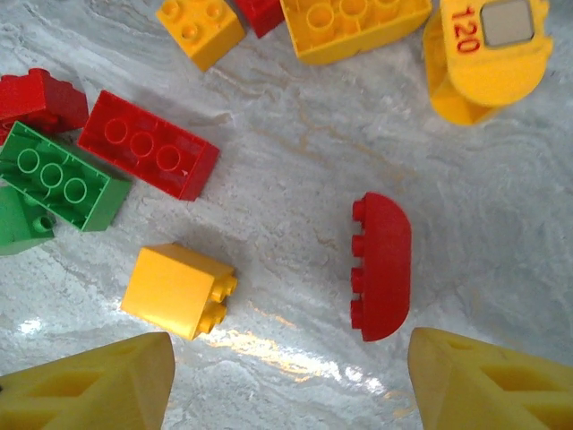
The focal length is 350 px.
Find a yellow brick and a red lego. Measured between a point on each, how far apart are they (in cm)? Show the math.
Yellow brick: at (177, 288), depth ≈ 15.8 cm
Red lego: at (380, 281), depth ≈ 14.6 cm
Offset in the image plane ≈ 8.9 cm
Depth offset = 15.8 - 14.6 = 1.2 cm
Straight-line distance = √(offset in the image plane² + depth offset²) = √(8.9² + 1.2²) = 9.0 cm
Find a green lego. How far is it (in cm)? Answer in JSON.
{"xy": [27, 224], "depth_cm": 18.8}
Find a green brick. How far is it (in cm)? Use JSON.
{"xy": [48, 170], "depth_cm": 18.2}
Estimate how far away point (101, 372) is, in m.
0.070
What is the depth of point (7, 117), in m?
0.175
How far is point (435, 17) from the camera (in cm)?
16.0
